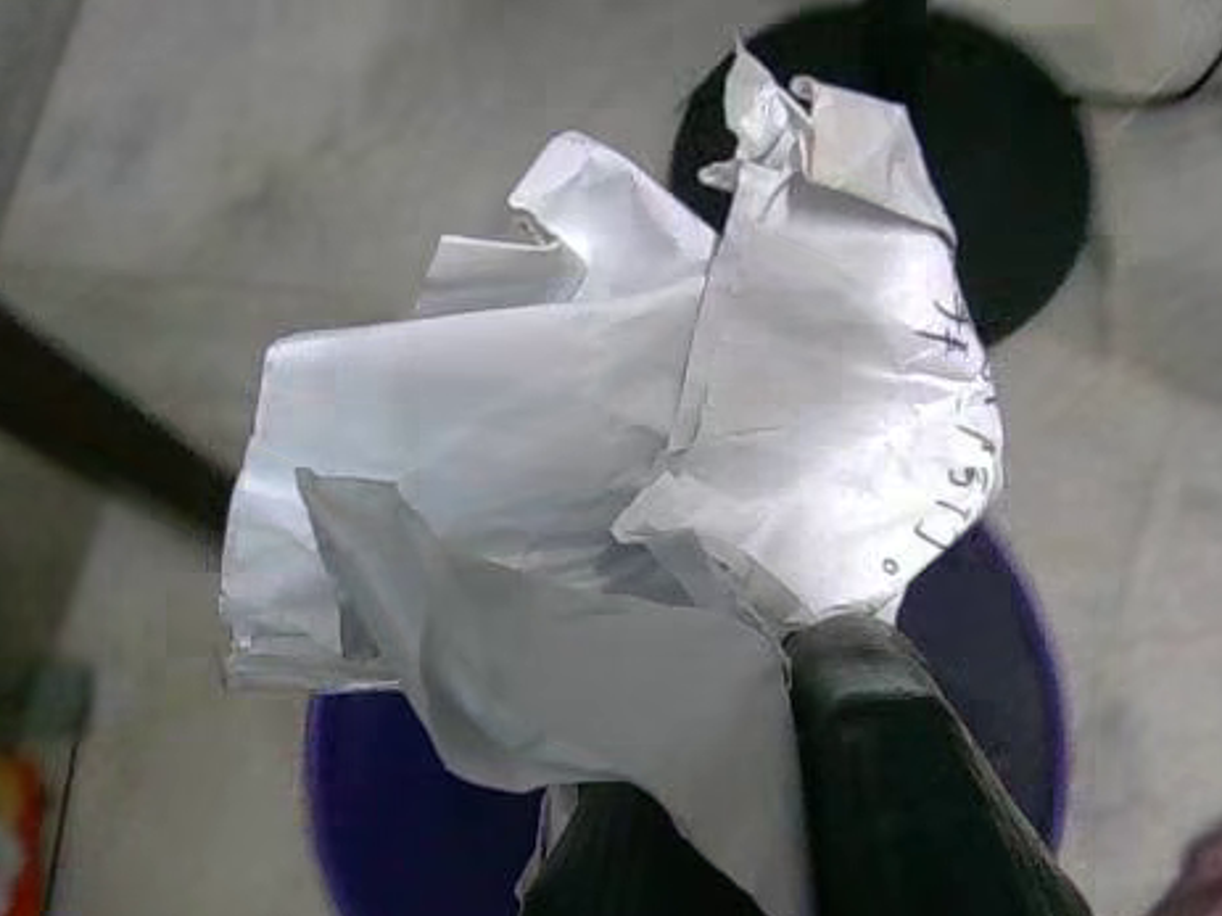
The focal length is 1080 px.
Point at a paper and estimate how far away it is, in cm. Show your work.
Pixel: (547, 508)
Endpoints: (325, 333), (927, 561)
Size in pixels = sqrt((927 - 325)^2 + (561 - 333)^2) = 644 px
True size: about 7.3 cm
Distance from the camera = focal length * true size / size in pixels = 1080 * 7.3 / 644 = 12.2 cm
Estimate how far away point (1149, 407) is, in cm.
67.2
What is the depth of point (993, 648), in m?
0.401
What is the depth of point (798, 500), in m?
0.112
